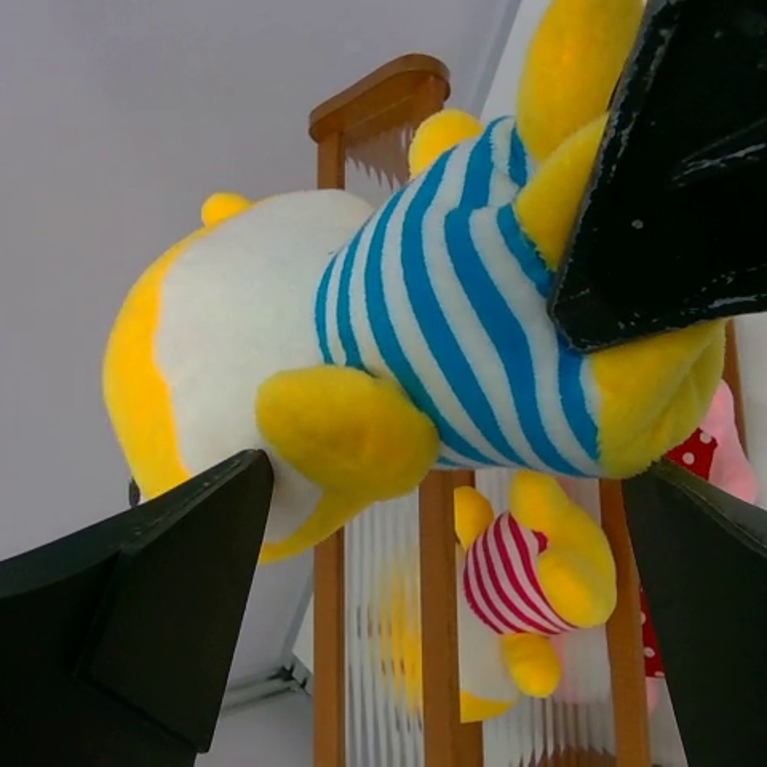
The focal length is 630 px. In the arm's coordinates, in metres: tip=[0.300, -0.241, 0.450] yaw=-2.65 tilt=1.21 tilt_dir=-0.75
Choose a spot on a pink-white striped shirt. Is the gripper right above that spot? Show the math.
Pink-white striped shirt: pixel (504, 592)
Spot straight below the gripper: (443, 464)
Offset right in the image ≈ -0.129 m, ignoring height (the point only appears right of the landing spot because of the viewpoint)
Offset up in the image ≈ -0.055 m
Image right, in the arm's axes = (cos(yaw), sin(yaw)) = (cos(-2.65), sin(-2.65)) = (-0.882, -0.472)
Image up, in the arm's axes = (-sin(yaw), cos(yaw)) = (0.472, -0.882)
Move = offset right × image right + offset up × image up = -0.129 × (-0.882, -0.472) + (-0.055) × (0.472, -0.882) = (0.088, 0.109) m
Goal = tip + move = (0.300, -0.241) + (0.088, 0.109) = (0.388, -0.132) m
Distance to move = √(0.088² + 0.109²) = 0.140 m
Lined up (within 0.02 m)? 0.140 ≥ 0.02, so no
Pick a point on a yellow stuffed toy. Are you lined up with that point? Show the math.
Yellow stuffed toy: pixel (376, 347)
Spot straight below the gripper: (443, 464)
Offset right in the image ≈ 0.004 m
Offset up in the image ≈ 0.023 m
Image right, in the arm's axes = (cos(yaw), sin(yaw)) = (cos(-2.65), sin(-2.65)) = (-0.882, -0.472)
Image up, in the arm's axes = (-sin(yaw), cos(yaw)) = (0.472, -0.882)
Move = offset right × image right + offset up × image up = 0.004 × (-0.882, -0.472) + 0.023 × (0.472, -0.882) = (0.007, -0.022) m
Goal = tip + move = (0.300, -0.241) + (0.007, -0.022) = (0.307, -0.263) m
Distance to move = √(0.007² + (-0.022)²) = 0.023 m
Lined up (within 0.02 m)? 0.023 ≥ 0.02, so no
